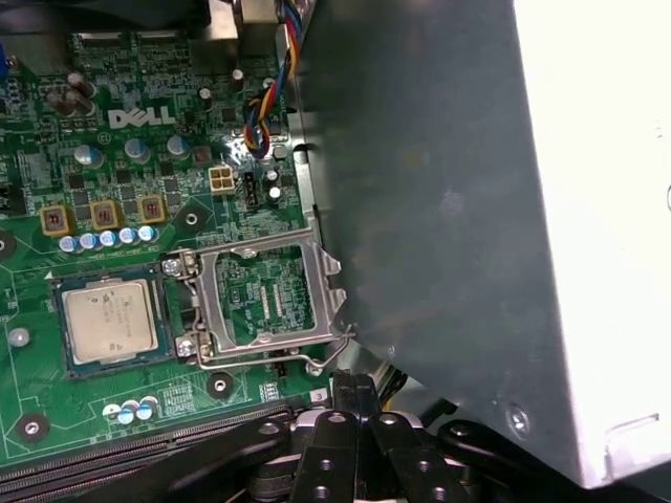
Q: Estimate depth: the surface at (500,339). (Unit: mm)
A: Around 77 mm.
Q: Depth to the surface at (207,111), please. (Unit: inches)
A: About 7.3 in.
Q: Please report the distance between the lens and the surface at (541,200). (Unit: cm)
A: It's about 6.2 cm away.
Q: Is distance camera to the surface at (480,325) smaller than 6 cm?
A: no
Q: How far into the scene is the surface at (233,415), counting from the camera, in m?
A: Looks like 0.188 m.
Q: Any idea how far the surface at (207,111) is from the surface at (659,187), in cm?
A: Around 17.1 cm.
